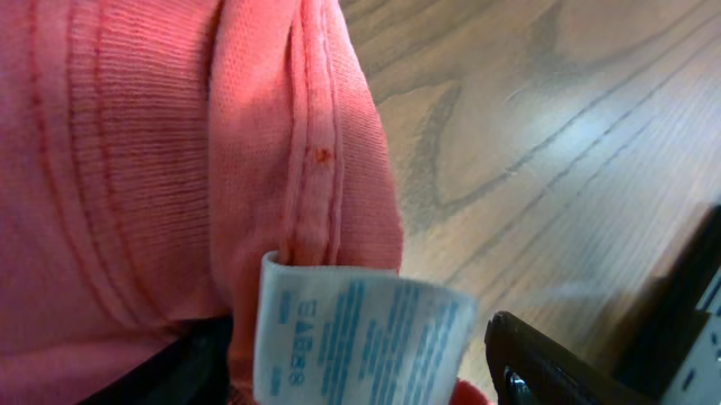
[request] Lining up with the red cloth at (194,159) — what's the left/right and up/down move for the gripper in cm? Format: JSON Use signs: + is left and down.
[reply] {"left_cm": 4.5, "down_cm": -4.0}
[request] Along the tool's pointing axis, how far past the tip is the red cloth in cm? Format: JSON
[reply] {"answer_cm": 2.3}
